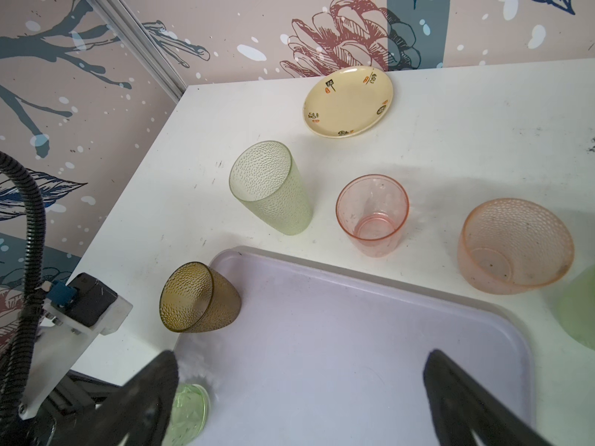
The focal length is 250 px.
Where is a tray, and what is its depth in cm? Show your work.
Location: (308, 374)
Edge pixels: (174, 347), (528, 347)
Apparent span = 528 − 174 = 354 px
Actual span ≈ 40.5 cm
Distance = focal length × actual span / apparent span = 250 × 40.5 / 354 = 28.6 cm
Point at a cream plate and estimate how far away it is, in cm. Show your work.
Location: (348, 101)
Edge pixels: (306, 123), (390, 80)
Apparent span = √((390 − 306)² + (123 − 80)²) = 94 px
Actual span ≈ 15.1 cm
Distance = focal length × actual span / apparent span = 250 × 15.1 / 94 = 40.2 cm
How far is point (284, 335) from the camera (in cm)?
30.9
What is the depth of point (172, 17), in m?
0.523
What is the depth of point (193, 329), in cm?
27.0
